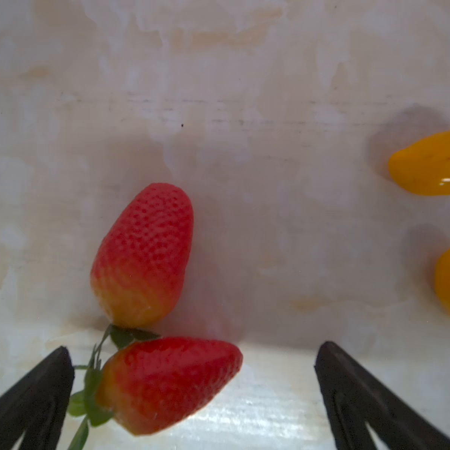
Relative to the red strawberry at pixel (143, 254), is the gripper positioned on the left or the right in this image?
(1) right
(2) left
1
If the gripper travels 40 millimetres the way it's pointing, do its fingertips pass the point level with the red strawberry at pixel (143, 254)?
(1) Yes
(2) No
1
